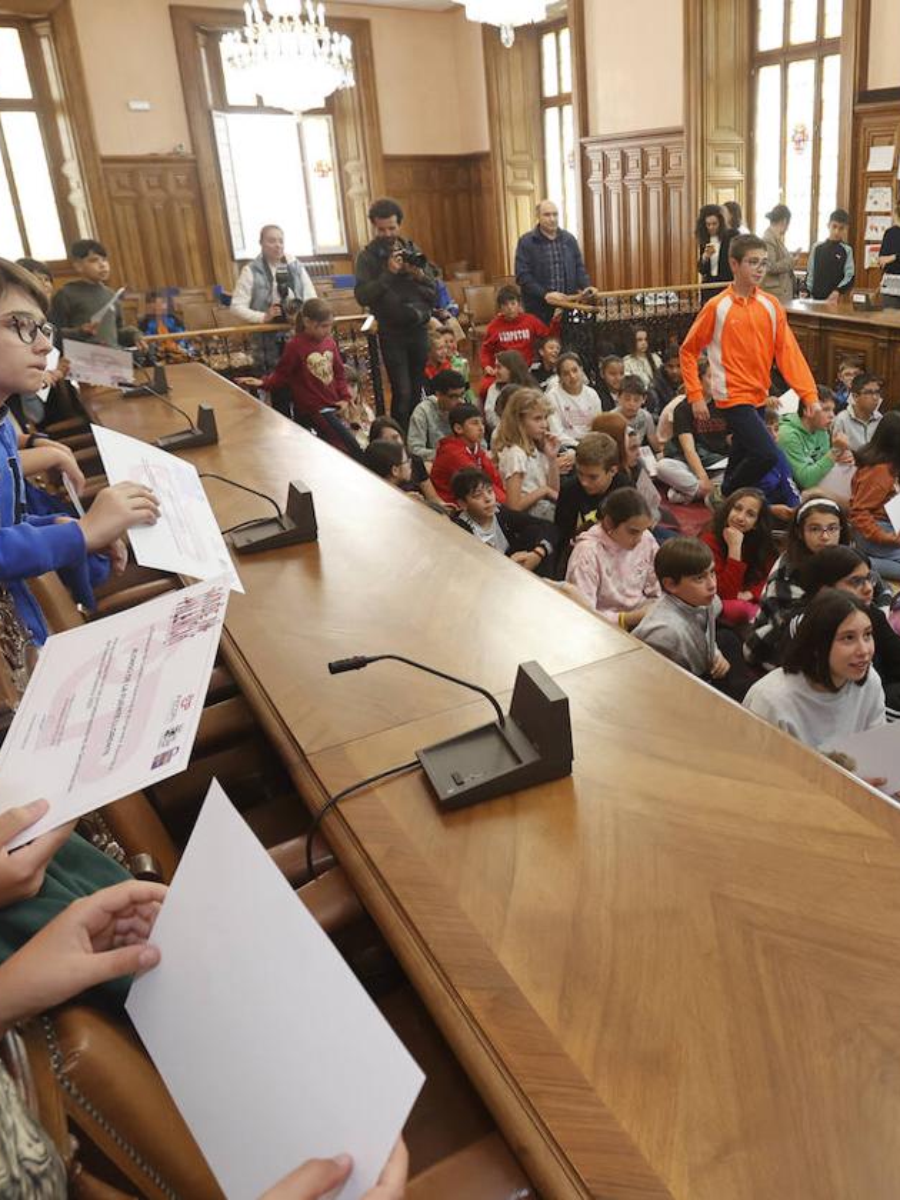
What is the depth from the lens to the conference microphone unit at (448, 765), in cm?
118.5
